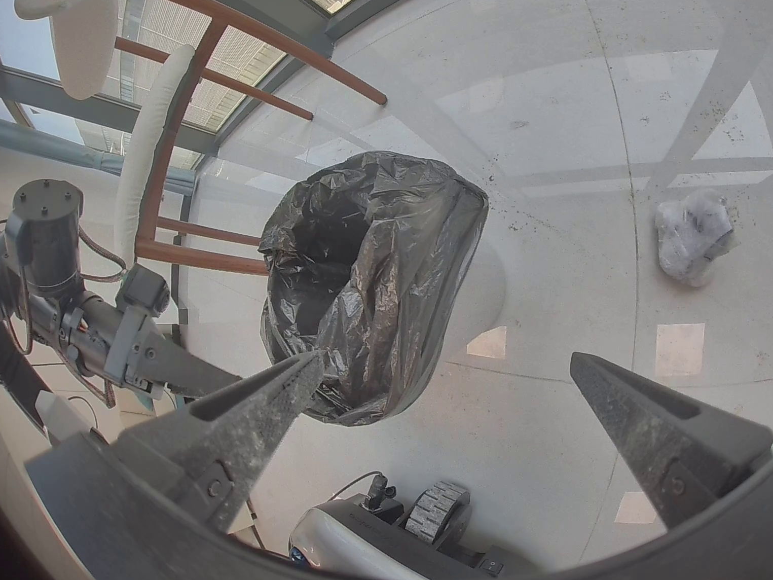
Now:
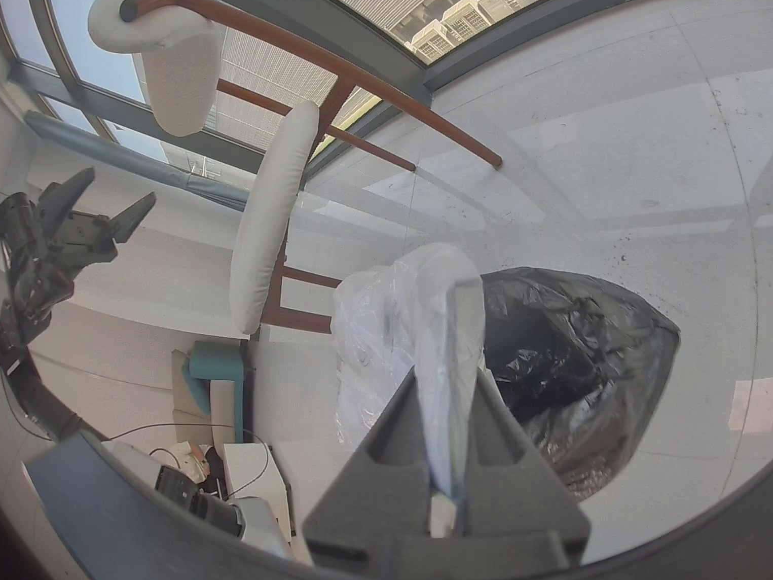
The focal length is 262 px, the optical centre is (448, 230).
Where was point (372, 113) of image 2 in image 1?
[277, 67]
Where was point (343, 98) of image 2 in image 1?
[216, 39]
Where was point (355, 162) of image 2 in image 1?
[262, 120]
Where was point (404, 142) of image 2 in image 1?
[305, 92]
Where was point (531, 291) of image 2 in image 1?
[340, 177]
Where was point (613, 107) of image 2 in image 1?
[493, 39]
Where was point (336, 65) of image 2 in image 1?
[210, 7]
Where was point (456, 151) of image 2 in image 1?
[349, 95]
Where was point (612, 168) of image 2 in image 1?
[486, 95]
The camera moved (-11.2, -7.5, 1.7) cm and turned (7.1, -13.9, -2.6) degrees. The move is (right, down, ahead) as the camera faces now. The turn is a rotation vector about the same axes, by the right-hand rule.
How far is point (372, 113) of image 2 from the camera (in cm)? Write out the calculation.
In image 1: (277, 67)
Lens distortion: too large to triangulate
Depth: about 115.2 cm
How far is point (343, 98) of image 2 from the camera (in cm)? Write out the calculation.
In image 1: (216, 39)
Lens distortion: too large to triangulate
Depth: about 37.8 cm
